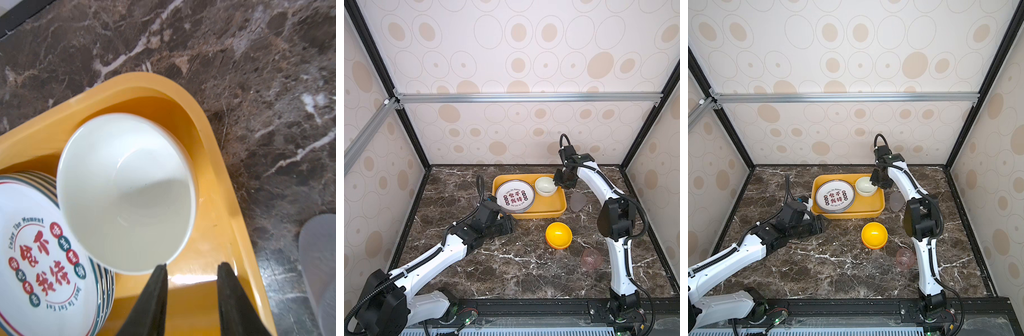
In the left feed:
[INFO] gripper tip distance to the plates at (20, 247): 25 centimetres
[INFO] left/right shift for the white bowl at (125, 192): left by 6 centimetres
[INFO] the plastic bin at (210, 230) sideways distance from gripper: right by 2 centimetres
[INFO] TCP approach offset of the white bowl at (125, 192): 9 centimetres
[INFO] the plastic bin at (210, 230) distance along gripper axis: 8 centimetres
